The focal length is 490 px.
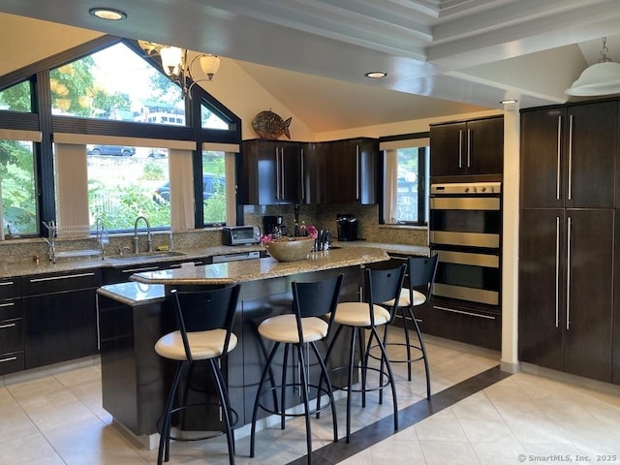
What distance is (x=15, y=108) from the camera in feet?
14.9

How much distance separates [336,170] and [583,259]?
3052mm

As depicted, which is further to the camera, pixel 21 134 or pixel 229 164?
pixel 229 164

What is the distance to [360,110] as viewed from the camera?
5766mm

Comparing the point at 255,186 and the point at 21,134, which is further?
the point at 255,186

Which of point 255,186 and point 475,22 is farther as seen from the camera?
point 255,186

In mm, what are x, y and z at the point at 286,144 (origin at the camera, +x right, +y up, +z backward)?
(-297, 1096, -6074)

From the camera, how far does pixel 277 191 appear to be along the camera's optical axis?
6.04 metres

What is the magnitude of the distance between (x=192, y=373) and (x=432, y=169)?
3.07 meters

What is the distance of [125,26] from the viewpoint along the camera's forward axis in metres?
2.07

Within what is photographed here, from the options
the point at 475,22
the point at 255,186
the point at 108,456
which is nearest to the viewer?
the point at 475,22

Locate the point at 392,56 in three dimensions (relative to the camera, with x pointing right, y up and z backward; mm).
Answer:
(438, 931, -2572)

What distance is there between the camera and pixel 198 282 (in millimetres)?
2801

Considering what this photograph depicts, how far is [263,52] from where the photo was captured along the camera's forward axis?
97.7 inches

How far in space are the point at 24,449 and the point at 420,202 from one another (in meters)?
4.37

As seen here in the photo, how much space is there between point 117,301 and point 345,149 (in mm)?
3626

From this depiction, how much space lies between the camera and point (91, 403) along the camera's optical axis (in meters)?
3.69

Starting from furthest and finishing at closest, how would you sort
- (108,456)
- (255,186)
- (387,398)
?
(255,186), (387,398), (108,456)

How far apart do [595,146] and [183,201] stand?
4.13m

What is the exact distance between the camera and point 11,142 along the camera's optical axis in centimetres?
456

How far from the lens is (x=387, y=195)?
5.95m

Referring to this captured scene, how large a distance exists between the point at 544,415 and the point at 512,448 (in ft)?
1.98

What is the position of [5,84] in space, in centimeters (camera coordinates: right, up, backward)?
(-278, 135, -443)
